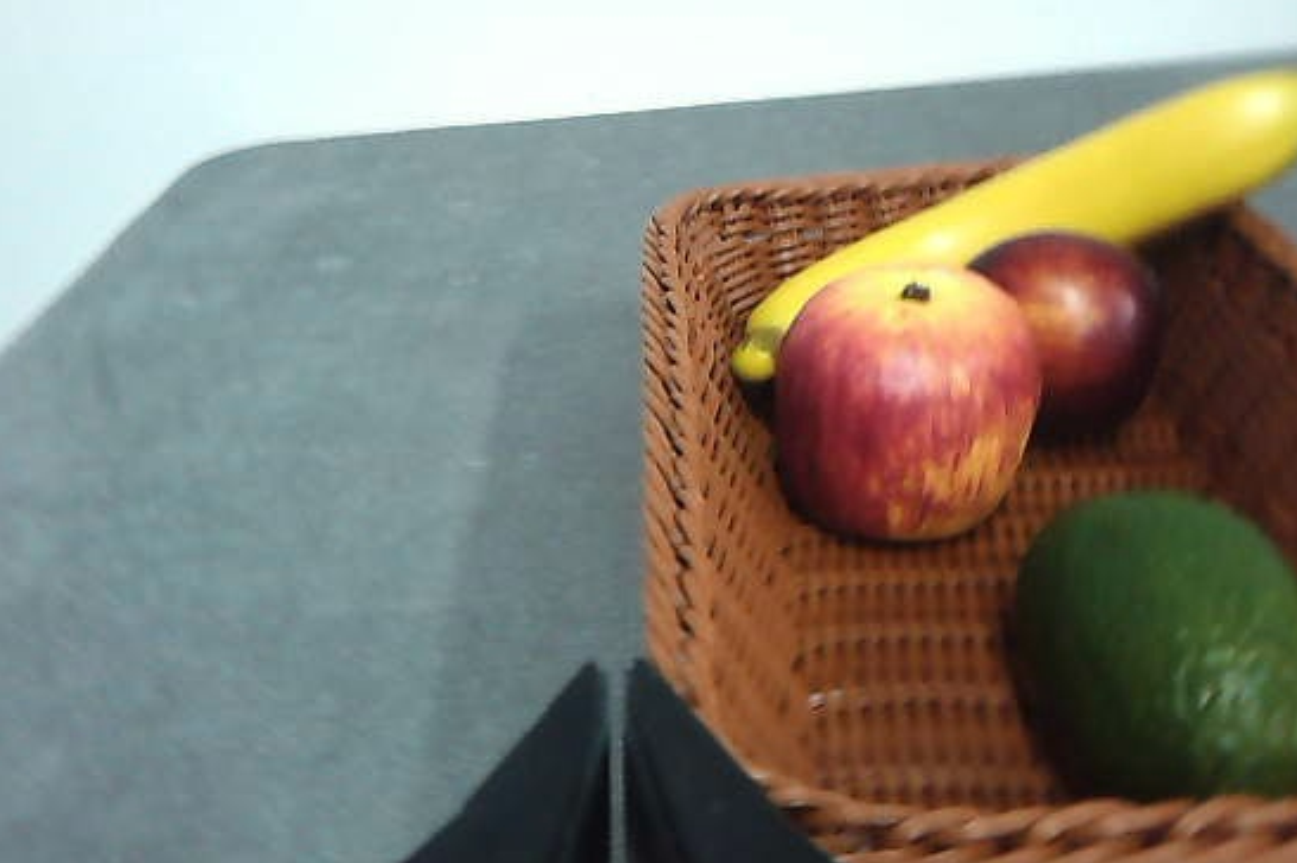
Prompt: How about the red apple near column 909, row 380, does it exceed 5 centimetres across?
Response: Yes

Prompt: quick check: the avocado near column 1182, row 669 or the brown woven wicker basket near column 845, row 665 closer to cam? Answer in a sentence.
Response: Of the brown woven wicker basket near column 845, row 665 and the avocado near column 1182, row 669, the one nearer the lens is the avocado.

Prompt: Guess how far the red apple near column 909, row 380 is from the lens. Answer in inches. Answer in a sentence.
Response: From where the picture was taken, the red apple near column 909, row 380 is about 10.6 inches away.

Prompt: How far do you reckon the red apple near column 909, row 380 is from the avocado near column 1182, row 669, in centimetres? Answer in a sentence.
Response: The distance of the red apple near column 909, row 380 from the avocado near column 1182, row 669 is about 9.5 centimetres.

